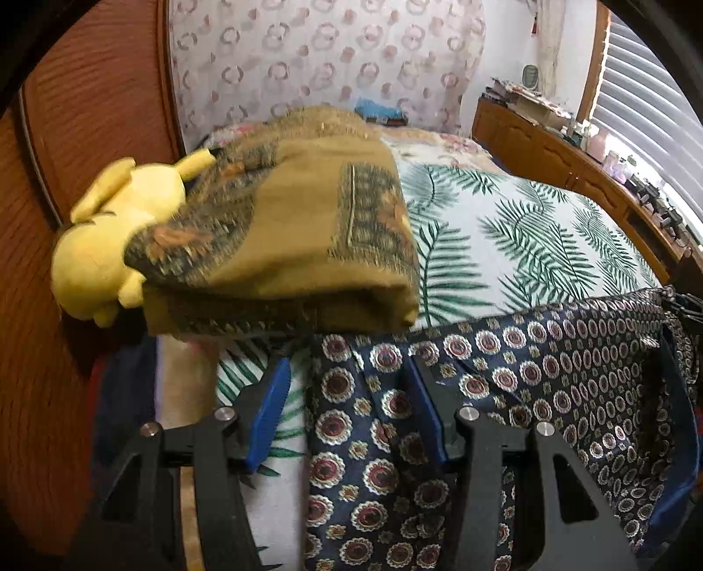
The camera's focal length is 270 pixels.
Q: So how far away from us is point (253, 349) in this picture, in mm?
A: It's about 153 mm away.
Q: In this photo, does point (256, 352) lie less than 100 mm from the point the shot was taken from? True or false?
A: false
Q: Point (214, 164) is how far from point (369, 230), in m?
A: Straight line: 0.191 m.
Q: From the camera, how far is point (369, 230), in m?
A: Roughly 0.139 m from the viewpoint.
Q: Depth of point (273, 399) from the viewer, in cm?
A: About 8.8 cm from the camera.
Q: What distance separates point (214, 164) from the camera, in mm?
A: It's 222 mm away.
